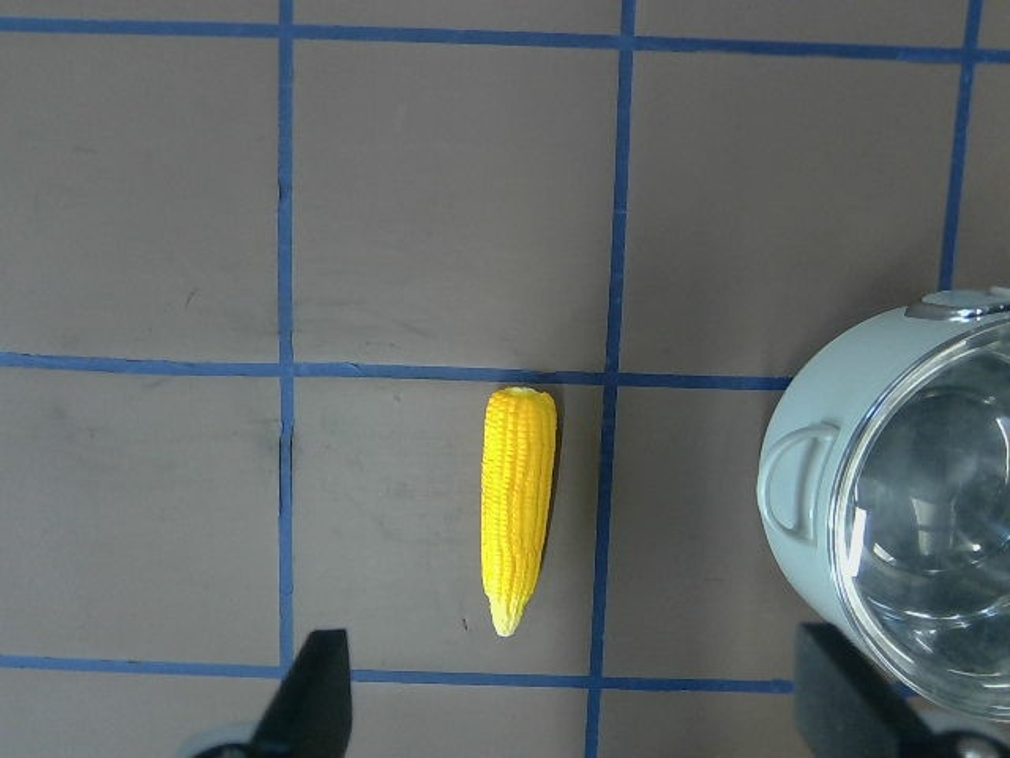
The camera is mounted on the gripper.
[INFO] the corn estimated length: 0.18 m
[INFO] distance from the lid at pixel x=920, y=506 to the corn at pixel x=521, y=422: 0.28 m
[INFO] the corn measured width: 0.05 m
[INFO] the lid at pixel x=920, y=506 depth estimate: 0.50 m
